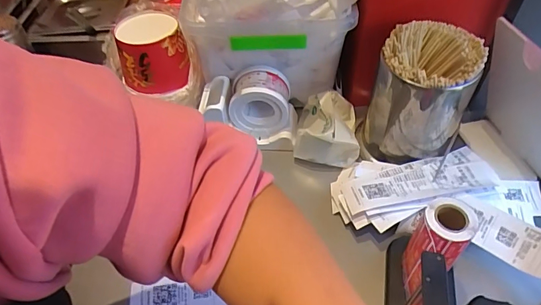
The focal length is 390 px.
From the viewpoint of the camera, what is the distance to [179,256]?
0.244 m

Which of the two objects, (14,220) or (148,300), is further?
(148,300)

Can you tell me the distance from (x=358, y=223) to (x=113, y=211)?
1.159 ft

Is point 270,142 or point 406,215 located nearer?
point 406,215

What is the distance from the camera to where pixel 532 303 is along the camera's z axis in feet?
1.520

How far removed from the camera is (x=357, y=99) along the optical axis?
2.348 ft

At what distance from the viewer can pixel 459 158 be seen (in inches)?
21.96

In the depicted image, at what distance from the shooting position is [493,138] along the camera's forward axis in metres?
0.646

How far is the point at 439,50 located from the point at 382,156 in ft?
0.556

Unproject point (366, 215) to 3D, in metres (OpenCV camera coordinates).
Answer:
(0.122, 0.079, 0.496)

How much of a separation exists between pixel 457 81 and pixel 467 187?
14.0 cm

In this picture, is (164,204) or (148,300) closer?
(164,204)

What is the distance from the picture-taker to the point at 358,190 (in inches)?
20.68

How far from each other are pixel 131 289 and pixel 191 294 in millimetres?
72

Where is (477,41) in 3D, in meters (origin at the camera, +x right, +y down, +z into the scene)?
(0.263, -0.141, 0.498)

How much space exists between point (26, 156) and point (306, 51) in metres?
0.450

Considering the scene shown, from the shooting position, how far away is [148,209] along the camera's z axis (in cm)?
23.7

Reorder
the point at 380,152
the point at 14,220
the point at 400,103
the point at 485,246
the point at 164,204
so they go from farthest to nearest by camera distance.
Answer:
the point at 380,152 > the point at 400,103 > the point at 485,246 > the point at 164,204 > the point at 14,220

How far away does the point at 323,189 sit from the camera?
0.619m

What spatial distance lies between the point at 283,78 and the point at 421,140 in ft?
0.746

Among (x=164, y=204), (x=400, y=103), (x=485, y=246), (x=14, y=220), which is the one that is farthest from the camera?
(x=400, y=103)

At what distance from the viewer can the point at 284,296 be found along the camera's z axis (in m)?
0.233

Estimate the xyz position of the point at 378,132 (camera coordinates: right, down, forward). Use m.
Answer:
(0.163, -0.029, 0.590)
